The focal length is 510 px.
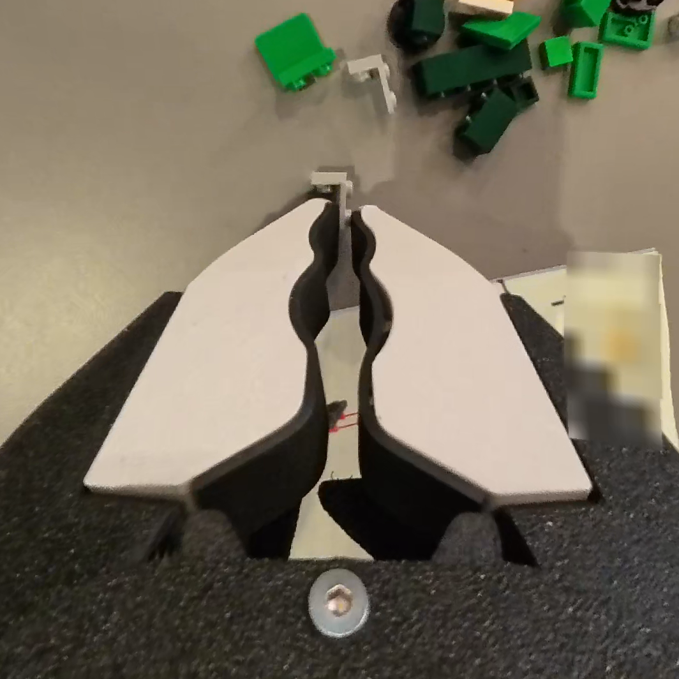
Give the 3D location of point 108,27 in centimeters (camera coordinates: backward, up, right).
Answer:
(-12.3, 8.3, -6.1)

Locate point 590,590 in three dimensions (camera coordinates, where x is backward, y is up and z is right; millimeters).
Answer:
(-59, -25, 26)

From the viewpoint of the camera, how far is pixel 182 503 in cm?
6.7

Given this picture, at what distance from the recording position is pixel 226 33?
0.419 feet

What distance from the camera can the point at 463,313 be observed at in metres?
0.091

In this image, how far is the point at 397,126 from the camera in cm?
14.1

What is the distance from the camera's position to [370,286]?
0.101 metres

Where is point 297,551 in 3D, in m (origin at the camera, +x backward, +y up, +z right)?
(-0.171, -0.062, -0.013)

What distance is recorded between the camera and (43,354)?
5.71 inches

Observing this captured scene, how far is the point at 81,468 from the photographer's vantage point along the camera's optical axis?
7.0 centimetres

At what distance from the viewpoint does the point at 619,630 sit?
0.175ft

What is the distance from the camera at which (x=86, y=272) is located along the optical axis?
0.461ft

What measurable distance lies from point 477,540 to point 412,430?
16mm
